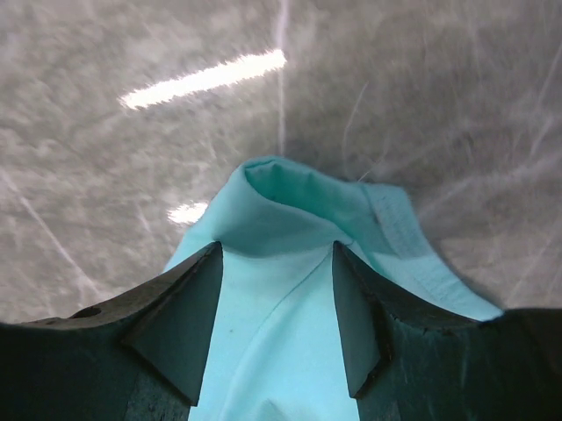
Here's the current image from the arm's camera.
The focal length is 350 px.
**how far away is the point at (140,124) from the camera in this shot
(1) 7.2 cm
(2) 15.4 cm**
(2)

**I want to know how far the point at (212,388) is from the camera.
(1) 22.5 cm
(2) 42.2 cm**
(1)

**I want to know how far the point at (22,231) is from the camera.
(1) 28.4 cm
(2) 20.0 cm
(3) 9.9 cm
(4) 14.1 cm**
(2)

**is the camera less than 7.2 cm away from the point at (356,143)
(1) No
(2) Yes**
(1)

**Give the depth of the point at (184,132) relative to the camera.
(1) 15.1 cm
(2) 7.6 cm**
(1)

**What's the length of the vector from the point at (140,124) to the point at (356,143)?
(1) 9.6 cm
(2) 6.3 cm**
(1)

